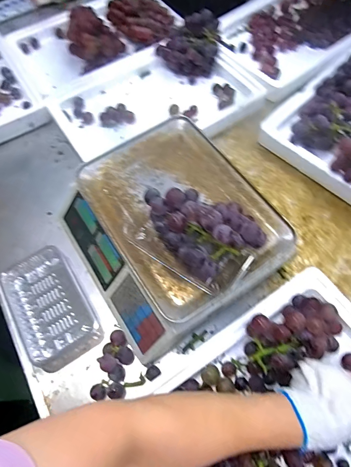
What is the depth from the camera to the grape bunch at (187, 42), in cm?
77.8
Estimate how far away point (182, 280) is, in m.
0.498
